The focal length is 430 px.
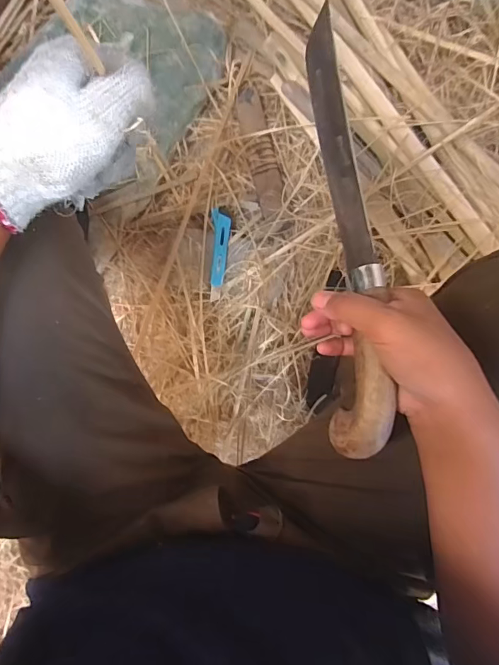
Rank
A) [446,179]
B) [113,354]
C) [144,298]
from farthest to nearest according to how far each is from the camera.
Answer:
[144,298] > [446,179] > [113,354]

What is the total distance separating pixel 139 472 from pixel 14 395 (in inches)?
5.04

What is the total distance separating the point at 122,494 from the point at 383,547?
0.227 m

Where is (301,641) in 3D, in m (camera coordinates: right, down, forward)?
(0.030, 0.190, 0.258)

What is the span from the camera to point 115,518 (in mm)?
347

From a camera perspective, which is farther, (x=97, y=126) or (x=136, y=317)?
(x=136, y=317)

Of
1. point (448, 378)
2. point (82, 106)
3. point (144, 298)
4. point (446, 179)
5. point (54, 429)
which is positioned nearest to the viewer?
point (82, 106)

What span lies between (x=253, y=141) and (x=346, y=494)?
0.627m

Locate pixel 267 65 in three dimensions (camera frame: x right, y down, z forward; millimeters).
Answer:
(26, -492, 822)

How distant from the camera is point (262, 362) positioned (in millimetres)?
748

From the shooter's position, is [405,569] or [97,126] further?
[405,569]

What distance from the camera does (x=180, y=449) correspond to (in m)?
0.416

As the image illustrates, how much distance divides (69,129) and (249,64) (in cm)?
71.2

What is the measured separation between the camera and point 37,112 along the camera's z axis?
228 mm

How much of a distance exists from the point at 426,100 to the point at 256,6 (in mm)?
374

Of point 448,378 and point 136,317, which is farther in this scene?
point 136,317

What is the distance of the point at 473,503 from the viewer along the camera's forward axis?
30.2 cm

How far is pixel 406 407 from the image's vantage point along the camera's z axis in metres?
0.315

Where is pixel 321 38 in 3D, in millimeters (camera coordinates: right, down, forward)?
(61, -259, 399)

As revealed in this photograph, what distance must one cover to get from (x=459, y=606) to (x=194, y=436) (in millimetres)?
477

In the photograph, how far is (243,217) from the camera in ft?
2.573

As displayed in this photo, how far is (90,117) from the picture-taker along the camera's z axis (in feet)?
0.765

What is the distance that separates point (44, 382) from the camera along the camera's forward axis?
1.017 feet
